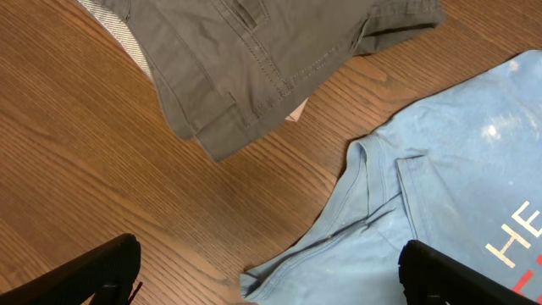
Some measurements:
Which is nearer in depth, pixel (216, 234) or pixel (165, 79)?
(A) pixel (216, 234) (B) pixel (165, 79)
B
Which is nearer in depth, pixel (268, 23) or pixel (69, 52)?
(A) pixel (69, 52) (B) pixel (268, 23)
B
Please tell me the depth of pixel (94, 198) as seen from the camera.
(A) 15 cm (B) 32 cm
B
How much distance lies between pixel (69, 52) and pixel (216, 234), point to point?
(A) 13 cm (B) 28 cm (C) 19 cm
B
Estimate, in the real 3D scene, the distance from pixel (94, 198) to pixel (165, 79).
(A) 10 cm (B) 18 cm (C) 6 cm (D) 30 cm
B
Could you estimate how far pixel (376, 258) is from the camera?
(A) 55 cm (B) 29 cm (C) 104 cm (D) 198 cm
B
Give me the range from the camera to pixel (479, 163).
(A) 28 cm (B) 13 cm (C) 62 cm
A
If I drew a straight line from pixel (268, 23) to pixel (479, 163), how long would it be?
(A) 53 cm (B) 228 cm (C) 25 cm (D) 110 cm
C
